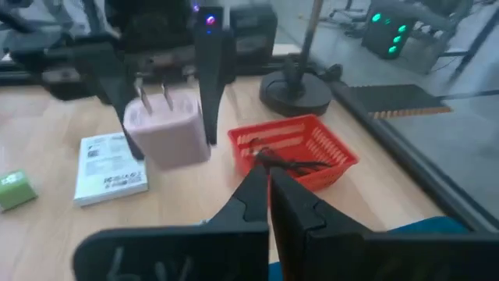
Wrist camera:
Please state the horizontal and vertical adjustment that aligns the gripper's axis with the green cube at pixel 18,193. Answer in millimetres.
280 left, 107 down
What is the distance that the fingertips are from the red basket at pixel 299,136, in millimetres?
323
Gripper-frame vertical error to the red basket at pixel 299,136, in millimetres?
89 down
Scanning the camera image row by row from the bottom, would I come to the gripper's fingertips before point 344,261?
no
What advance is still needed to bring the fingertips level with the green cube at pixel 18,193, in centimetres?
15.6
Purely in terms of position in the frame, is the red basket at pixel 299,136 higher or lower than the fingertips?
higher
